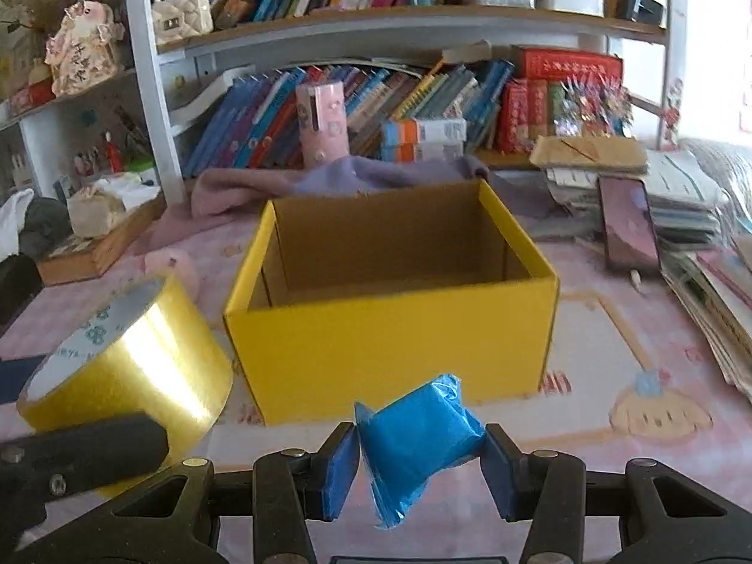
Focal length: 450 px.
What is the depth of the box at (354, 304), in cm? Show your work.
Physical span ~ 23.9 cm
Opposite edges: (223, 317), (559, 286)
Apparent span = sqrt((559 - 223)**2 + (317 - 286)**2) = 337 px
Depth = focal length * physical span / apparent span = 450 * 23.9 / 337 = 31.9 cm
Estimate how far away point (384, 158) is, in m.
0.768
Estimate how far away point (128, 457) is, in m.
0.101
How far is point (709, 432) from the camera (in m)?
0.335
